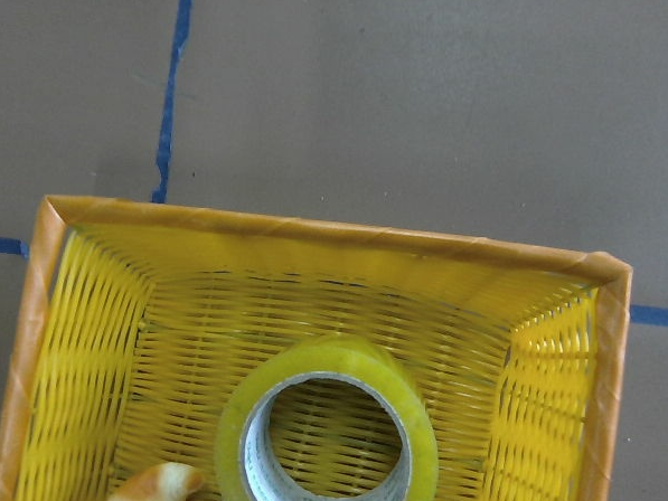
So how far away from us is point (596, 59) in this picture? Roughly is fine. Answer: roughly 30 cm
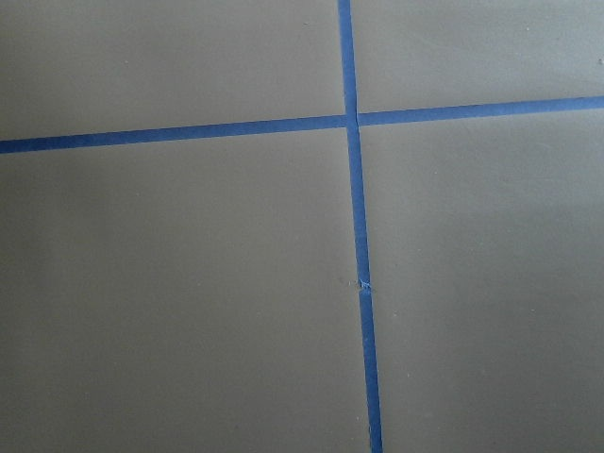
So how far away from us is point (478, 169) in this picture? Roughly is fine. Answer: roughly 35 cm
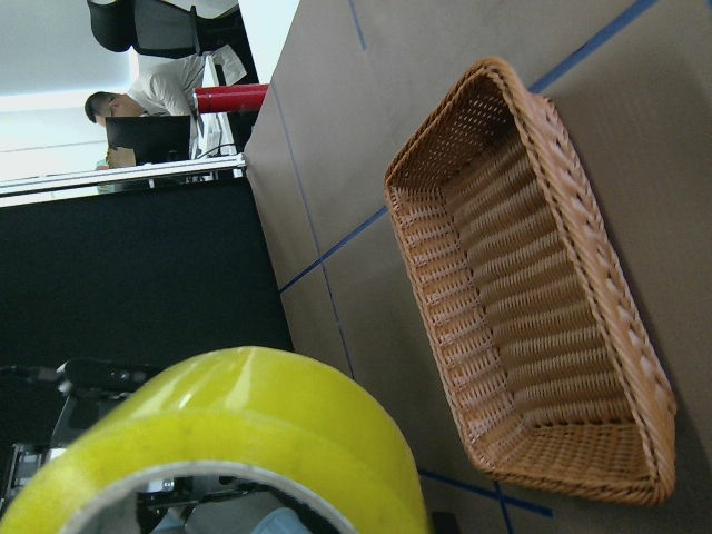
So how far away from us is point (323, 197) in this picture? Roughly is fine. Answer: roughly 96 cm
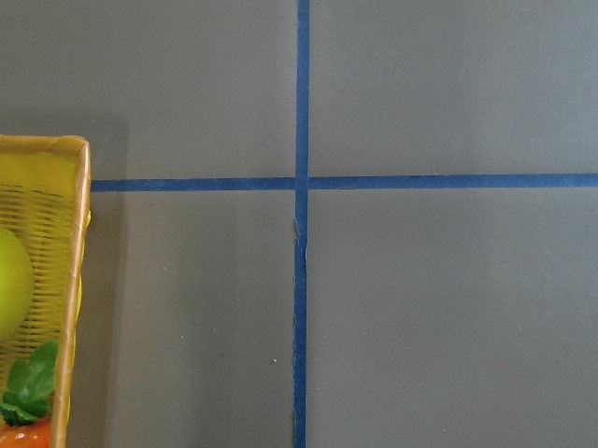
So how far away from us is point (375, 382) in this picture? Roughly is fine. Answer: roughly 33 cm
